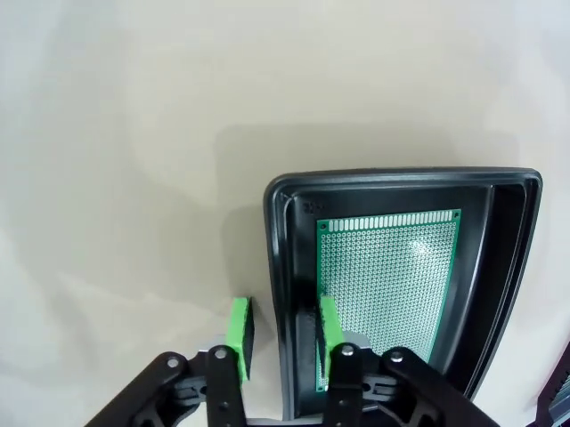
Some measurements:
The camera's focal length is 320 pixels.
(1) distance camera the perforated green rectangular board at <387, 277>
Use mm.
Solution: 163 millimeters.
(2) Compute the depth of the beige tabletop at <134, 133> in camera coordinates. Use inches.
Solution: 5.0 inches.
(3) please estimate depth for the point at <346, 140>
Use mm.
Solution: 138 millimeters.
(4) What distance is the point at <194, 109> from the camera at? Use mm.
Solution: 127 millimeters.
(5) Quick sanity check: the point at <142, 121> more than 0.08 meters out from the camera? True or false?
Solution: True.
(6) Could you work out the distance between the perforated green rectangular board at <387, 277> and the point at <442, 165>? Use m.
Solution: 0.065 meters.
